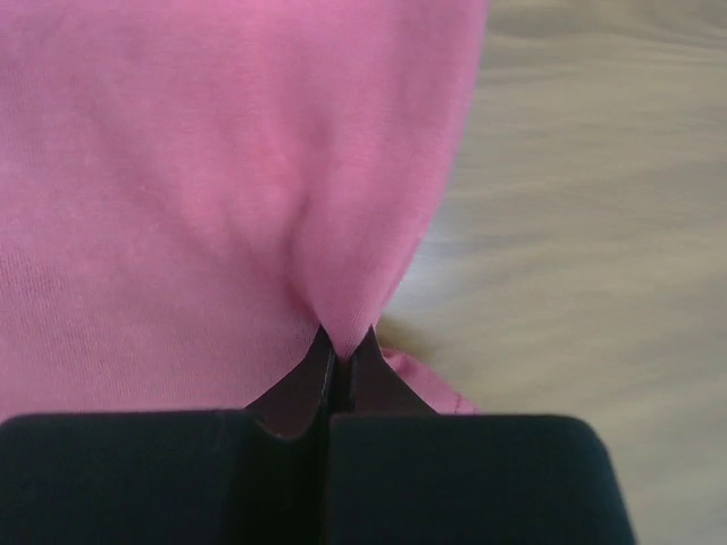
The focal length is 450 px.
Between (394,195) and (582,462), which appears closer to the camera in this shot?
(582,462)

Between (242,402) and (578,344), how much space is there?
0.15 metres

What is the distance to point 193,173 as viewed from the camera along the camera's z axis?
4.95 inches

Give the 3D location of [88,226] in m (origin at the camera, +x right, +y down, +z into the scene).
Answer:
(-0.078, -0.013, 0.123)

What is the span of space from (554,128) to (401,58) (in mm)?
68

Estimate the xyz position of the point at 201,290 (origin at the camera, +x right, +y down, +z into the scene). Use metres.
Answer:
(-0.051, 0.005, 0.137)

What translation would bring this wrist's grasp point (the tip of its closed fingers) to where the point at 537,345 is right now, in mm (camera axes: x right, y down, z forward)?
(83, 12, 50)

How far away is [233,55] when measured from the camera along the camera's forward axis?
119 millimetres

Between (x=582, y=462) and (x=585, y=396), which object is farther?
(x=585, y=396)

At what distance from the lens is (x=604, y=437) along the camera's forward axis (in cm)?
23.8

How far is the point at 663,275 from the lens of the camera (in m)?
0.21

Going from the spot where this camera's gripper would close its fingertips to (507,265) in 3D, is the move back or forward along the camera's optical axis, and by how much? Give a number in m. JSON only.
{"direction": "forward", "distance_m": 0.031}

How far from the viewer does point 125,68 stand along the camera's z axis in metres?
0.11

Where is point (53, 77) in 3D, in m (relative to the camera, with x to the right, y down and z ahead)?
(-0.079, -0.050, 0.111)

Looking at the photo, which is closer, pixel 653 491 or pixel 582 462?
pixel 582 462

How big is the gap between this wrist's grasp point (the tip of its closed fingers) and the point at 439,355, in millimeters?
52

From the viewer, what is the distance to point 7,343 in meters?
0.12

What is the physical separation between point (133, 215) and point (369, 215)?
0.07 meters

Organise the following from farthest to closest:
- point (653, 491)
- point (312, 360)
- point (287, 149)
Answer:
1. point (653, 491)
2. point (287, 149)
3. point (312, 360)

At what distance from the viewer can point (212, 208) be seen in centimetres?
13.0

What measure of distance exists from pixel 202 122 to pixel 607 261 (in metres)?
0.17

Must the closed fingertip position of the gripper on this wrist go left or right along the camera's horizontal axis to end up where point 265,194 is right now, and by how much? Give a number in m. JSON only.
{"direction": "left", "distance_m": 0.024}

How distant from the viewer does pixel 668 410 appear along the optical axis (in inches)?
9.76

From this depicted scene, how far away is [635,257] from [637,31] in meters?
0.09

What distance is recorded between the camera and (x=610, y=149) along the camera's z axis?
17.7cm

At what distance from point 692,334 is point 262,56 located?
0.25 meters

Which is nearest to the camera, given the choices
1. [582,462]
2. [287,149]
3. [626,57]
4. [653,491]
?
[582,462]
